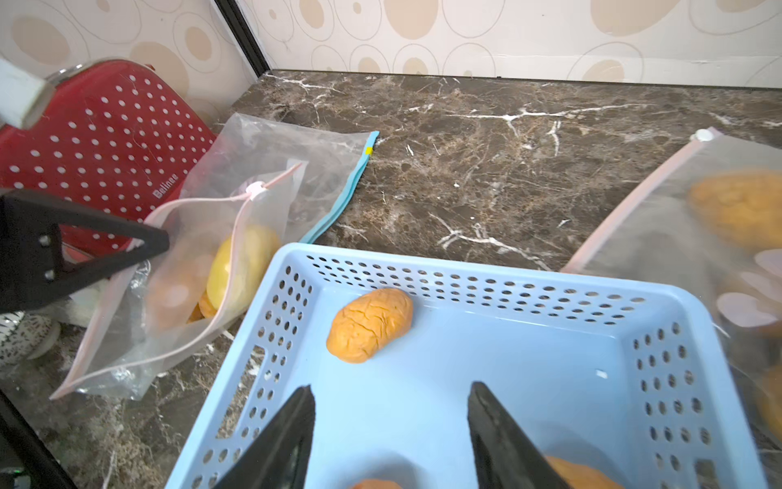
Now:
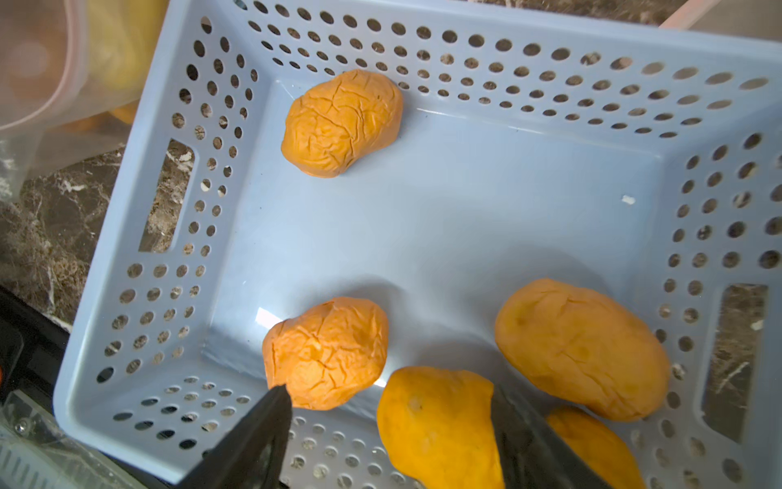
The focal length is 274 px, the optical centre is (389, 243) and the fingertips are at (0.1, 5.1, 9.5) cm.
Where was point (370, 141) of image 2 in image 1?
[391, 337]
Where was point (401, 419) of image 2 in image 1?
out of view
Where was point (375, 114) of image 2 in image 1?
[393, 319]
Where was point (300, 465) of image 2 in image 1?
out of view
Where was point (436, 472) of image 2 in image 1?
out of view
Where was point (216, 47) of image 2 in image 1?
[291, 280]
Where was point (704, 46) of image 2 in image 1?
[594, 282]
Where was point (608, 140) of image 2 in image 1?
[570, 326]
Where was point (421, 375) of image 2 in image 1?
out of view
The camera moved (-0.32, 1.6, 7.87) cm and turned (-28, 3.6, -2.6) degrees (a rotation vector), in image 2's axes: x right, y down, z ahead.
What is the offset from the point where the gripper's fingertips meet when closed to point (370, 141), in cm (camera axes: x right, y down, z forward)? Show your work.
In image 1: (391, 337)
Lens distortion: small, but non-square pixels can throw off triangulation
Estimated depth ≈ 18.4 cm
Right of the camera ≈ -1.3 cm
Down from the camera ≈ -6.3 cm
From the fingertips = (right, down, depth) - fingertips = (-1.3, -6.3, 18.4) - (0.1, 5.1, 9.5) = (-1.4, -11.4, 8.9) cm
Between the fingers? no
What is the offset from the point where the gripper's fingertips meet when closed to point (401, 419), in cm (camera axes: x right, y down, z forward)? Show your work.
In image 1: out of view, so can't triangulate
Estimated depth ≈ 15.0 cm
Right of the camera ≈ 0.6 cm
Down from the camera ≈ 9.0 cm
From the fingertips = (right, down, depth) - fingertips = (0.6, 9.0, 15.0) - (0.1, 5.1, 9.5) = (0.5, 3.9, 5.5) cm
Between the fingers? no
